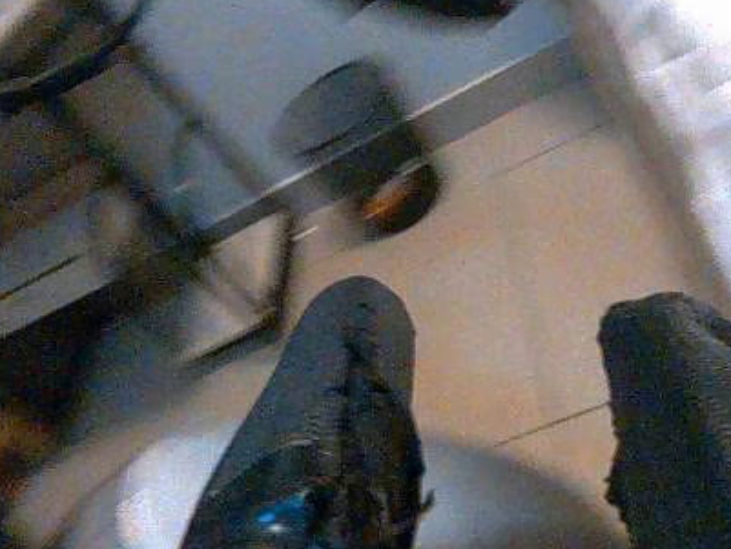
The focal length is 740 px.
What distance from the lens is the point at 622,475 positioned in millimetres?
80

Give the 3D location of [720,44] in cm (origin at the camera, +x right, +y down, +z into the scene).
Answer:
(18.3, -11.9, 36.3)

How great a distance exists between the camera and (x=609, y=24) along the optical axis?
1.747 feet

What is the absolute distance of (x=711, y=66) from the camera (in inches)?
14.46

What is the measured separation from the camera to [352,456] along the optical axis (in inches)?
2.64

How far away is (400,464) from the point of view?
0.075 m

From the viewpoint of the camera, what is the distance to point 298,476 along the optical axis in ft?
0.210

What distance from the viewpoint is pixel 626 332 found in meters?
0.088

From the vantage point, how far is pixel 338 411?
0.070 metres

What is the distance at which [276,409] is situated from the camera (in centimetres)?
7.2
